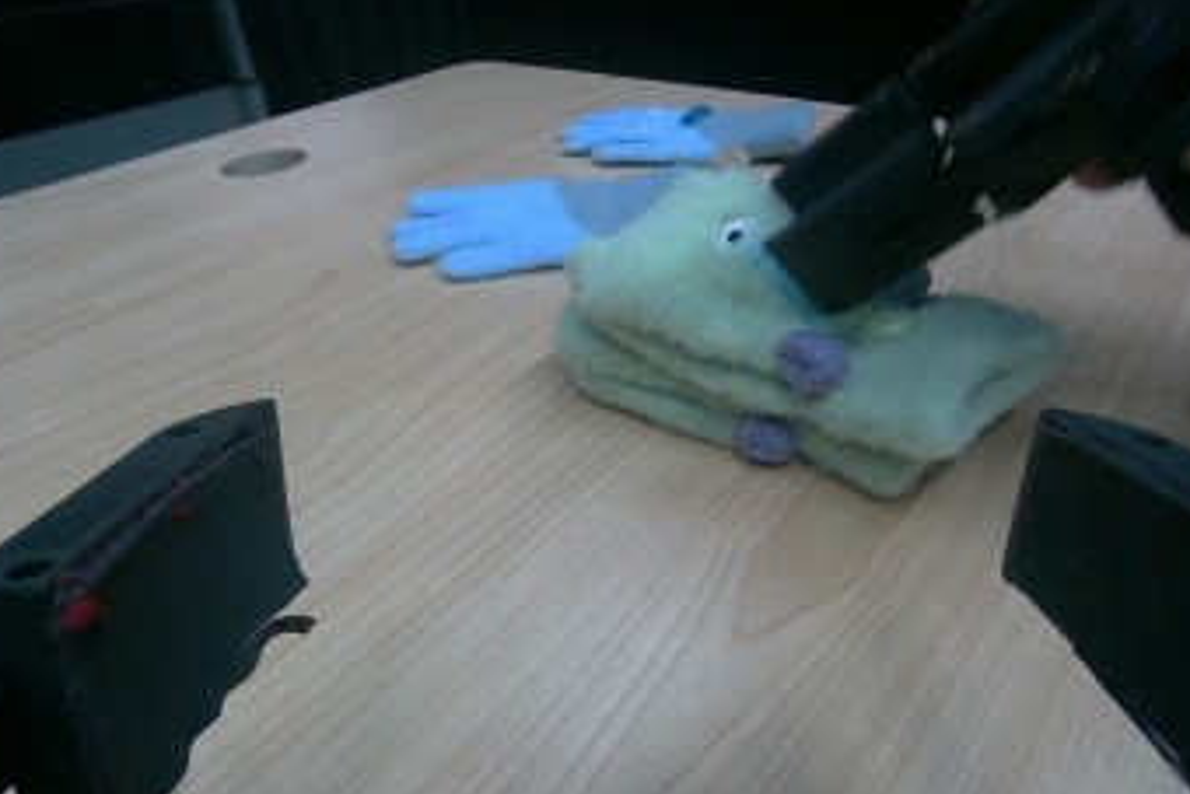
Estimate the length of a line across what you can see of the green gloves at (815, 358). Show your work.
Actual size ≈ 10.6 cm
Opposite edges: (587, 242), (971, 438)
Size in the image = √((971 − 587)² + (438 − 242)²) = 431 px
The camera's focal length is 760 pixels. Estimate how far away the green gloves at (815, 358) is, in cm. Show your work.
Distance = focal length × actual size ÷ size in the image = 760 × 10.6 ÷ 431 = 18.7 cm
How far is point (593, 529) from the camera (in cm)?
18.3
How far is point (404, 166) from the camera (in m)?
0.417
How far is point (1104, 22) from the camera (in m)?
0.126
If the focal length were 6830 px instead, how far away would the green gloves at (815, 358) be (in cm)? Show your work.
Distance = focal length × actual size ÷ size in the image = 6830 × 10.6 ÷ 431 = 168.0 cm
